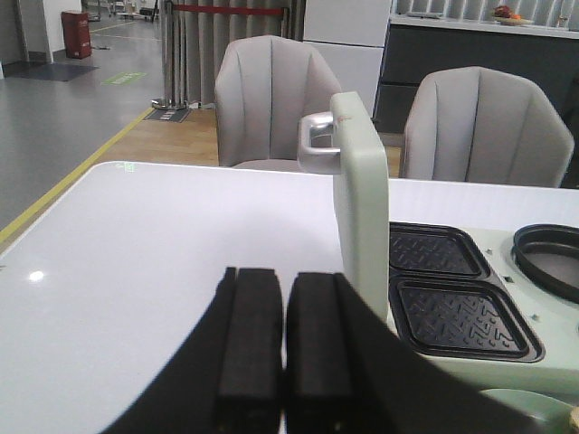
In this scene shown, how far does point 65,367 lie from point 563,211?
85.4 cm

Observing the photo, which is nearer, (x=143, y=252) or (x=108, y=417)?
(x=108, y=417)

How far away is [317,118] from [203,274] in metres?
0.259

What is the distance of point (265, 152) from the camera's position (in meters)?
1.786

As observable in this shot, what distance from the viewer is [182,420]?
6.2 centimetres

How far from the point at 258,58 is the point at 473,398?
1.706 m

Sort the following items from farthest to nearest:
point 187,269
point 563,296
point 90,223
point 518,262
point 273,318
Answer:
point 90,223
point 187,269
point 518,262
point 563,296
point 273,318

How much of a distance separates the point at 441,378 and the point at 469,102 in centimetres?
142.7

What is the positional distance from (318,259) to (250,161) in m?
1.161

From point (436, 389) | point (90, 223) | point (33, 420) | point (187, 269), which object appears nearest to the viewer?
point (436, 389)

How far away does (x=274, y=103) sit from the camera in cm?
173.1

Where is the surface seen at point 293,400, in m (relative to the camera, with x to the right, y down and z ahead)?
(0.001, 0.035, 0.076)

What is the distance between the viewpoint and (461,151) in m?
1.385

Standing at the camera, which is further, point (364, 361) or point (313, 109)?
point (313, 109)

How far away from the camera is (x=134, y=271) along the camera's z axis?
579 mm

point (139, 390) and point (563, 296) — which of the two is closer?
point (139, 390)

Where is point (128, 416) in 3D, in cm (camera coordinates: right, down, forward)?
(-2.3, 3.1, 6.3)

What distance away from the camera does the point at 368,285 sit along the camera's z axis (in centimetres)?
36.7

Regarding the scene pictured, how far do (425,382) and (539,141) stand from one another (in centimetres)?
142.4

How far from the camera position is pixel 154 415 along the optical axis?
63mm

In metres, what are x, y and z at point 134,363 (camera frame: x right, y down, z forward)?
(-0.155, 0.165, 0.445)

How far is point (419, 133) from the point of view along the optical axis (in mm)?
1299

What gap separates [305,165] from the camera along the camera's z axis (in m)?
0.386
